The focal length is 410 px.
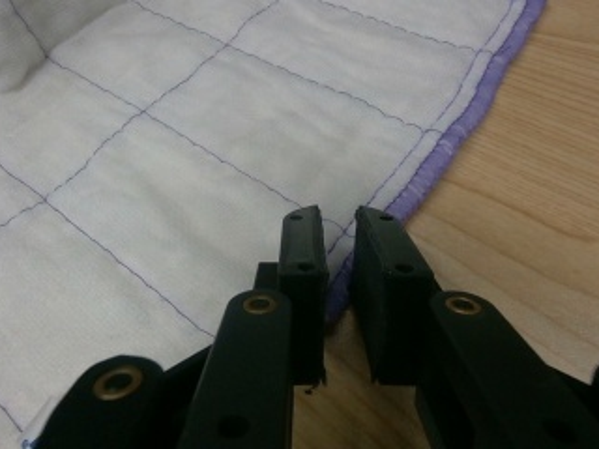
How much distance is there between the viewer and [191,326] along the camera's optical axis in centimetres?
10.8

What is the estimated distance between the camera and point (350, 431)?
94mm

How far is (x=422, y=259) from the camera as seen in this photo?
74 mm

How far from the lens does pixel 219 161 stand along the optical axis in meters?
0.135

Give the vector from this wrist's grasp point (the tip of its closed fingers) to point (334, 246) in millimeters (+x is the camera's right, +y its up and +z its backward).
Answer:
(2, 0, -2)

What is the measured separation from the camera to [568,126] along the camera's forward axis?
0.132 m

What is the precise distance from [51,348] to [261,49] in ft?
0.420

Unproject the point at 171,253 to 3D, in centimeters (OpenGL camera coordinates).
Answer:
(-3.8, -0.9, -12.0)

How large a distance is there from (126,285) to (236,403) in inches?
3.14

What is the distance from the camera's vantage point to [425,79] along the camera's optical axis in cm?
14.6

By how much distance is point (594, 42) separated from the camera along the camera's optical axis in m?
0.150

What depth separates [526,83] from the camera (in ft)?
0.470

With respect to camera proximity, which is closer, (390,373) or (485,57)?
(390,373)

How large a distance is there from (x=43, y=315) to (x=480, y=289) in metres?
0.120

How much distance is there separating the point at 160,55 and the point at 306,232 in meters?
0.124

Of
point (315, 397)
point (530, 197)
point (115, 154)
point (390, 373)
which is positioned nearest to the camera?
point (390, 373)

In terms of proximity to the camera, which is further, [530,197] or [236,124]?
[236,124]

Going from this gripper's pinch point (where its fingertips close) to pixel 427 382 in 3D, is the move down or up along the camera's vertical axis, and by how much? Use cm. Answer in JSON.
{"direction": "down", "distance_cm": 2.1}

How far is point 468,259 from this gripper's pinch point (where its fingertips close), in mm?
39

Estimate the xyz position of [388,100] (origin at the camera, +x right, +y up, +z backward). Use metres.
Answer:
(0.031, 0.044, -0.143)

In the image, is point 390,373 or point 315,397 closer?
point 390,373

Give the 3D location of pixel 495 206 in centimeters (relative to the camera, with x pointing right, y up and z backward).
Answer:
(5.8, 0.5, -12.0)

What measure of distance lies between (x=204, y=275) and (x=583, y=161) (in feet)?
0.393

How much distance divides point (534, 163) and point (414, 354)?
0.278ft

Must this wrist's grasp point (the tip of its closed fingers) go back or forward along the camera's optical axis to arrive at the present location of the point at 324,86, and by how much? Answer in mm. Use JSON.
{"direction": "forward", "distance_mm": 36}

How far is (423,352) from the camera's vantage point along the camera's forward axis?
0.071 m

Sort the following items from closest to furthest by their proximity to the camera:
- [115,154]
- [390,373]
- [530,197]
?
[390,373]
[530,197]
[115,154]
